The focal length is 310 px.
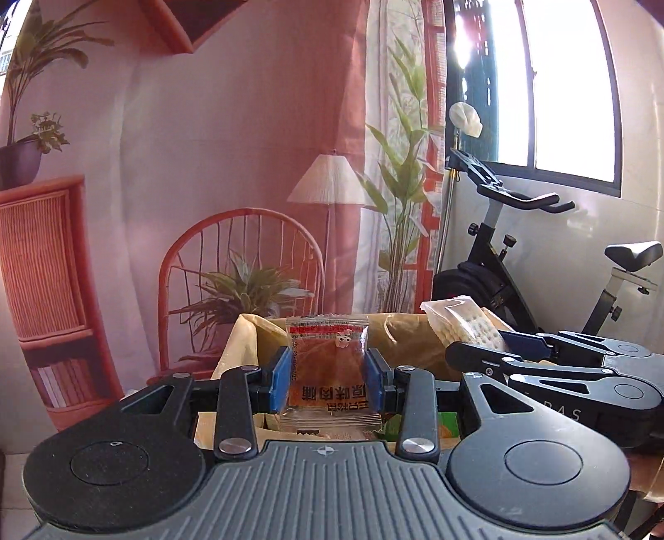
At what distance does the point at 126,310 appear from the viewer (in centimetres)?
51.5

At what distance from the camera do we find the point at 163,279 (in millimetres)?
549

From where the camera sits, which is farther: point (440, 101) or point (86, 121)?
point (440, 101)

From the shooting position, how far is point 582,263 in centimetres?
94.0

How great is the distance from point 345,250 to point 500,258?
2.323ft

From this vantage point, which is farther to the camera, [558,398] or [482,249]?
[482,249]

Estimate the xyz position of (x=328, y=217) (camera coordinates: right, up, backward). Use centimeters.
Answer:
(0.7, 15.6, -74.7)

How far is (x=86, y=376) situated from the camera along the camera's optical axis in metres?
0.470

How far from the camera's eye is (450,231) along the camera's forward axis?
155.3 cm

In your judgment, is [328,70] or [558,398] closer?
[558,398]

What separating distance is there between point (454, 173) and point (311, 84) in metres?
1.098

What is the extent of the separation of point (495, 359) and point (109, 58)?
0.692 m

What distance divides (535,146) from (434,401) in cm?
164.8

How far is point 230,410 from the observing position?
2.94 inches

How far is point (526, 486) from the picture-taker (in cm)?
4.1

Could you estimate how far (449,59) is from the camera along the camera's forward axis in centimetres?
139.4

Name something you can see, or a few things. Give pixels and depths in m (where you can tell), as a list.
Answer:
- clear snack packet (328, 365)
- exercise bike (499, 276): 1.121 m

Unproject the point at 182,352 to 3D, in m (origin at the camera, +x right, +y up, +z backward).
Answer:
(-0.313, -0.157, -0.617)
